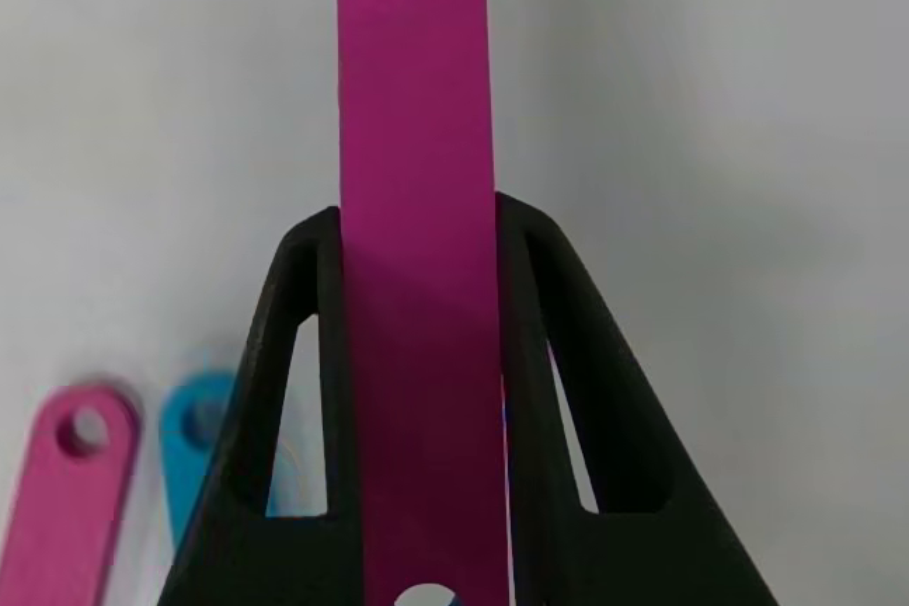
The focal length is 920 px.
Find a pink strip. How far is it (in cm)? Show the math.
Location: (415, 108)
Opposite edges: (339, 219), (495, 212)
Size in pixels = √((495 - 339)² + (219 - 212)²) = 156 px
Physical size ≈ 2.0 cm
Distance from the camera = focal length × physical size / size in pixels = 920 × 2.0 / 156 = 11.8 cm
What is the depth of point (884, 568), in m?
0.17
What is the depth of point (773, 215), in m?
0.17
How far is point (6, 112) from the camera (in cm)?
17.5
